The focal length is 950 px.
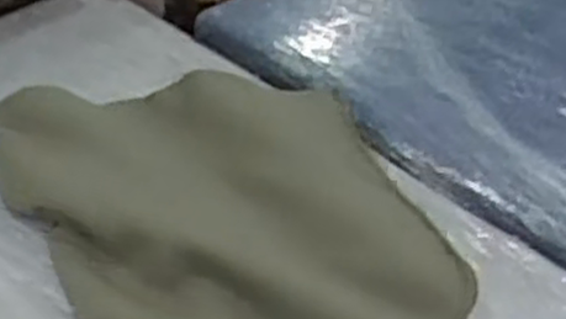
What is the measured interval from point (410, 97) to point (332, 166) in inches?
8.67

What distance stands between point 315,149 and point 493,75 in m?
0.313

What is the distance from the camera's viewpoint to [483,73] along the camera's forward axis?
1.290m

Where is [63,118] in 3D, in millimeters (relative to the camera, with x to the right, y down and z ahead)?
(-247, -45, 1080)

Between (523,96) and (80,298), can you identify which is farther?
(523,96)

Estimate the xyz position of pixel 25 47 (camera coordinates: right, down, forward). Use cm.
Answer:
(-34.0, -14.7, 127.9)

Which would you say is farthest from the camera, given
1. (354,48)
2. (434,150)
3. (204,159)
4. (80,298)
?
(354,48)

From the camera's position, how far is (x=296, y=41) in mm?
1365

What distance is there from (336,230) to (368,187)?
0.103 m

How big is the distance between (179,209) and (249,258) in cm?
8.9

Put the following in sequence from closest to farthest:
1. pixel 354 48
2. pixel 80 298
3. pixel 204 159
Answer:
pixel 80 298, pixel 204 159, pixel 354 48

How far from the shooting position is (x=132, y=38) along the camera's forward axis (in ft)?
4.260

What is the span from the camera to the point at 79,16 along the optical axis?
1339 mm

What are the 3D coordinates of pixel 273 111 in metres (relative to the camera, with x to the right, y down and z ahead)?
(-0.012, -0.059, 1.178)

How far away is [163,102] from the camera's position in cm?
117.4

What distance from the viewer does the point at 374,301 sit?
942mm

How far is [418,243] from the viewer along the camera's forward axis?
101.1 centimetres

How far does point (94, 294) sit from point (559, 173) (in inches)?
23.41

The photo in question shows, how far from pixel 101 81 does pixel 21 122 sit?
18.7 cm

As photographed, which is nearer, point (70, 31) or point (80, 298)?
point (80, 298)

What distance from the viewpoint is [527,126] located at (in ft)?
4.045

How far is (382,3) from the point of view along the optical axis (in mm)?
1445

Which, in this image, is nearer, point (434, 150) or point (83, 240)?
point (83, 240)
